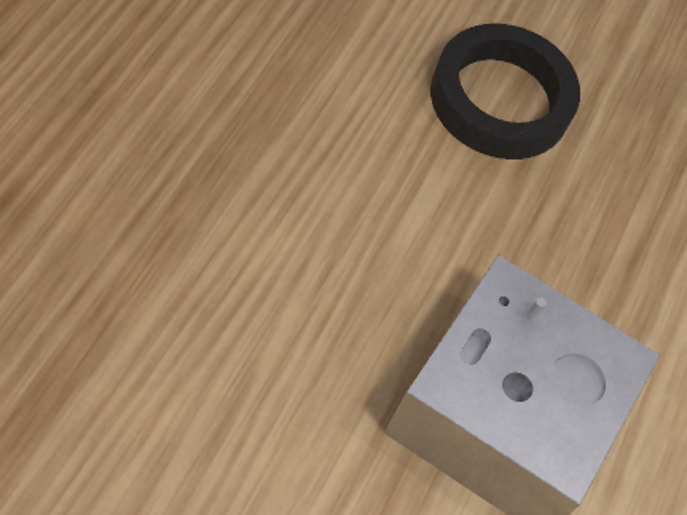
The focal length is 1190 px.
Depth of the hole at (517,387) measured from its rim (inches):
0.8 inches
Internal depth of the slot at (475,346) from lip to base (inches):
0.4 inches
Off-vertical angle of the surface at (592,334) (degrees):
90 degrees
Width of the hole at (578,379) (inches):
1.3 inches
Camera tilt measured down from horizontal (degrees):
58 degrees
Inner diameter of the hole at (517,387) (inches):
0.7 inches
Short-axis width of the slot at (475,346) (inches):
0.5 inches
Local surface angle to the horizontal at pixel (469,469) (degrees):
90 degrees
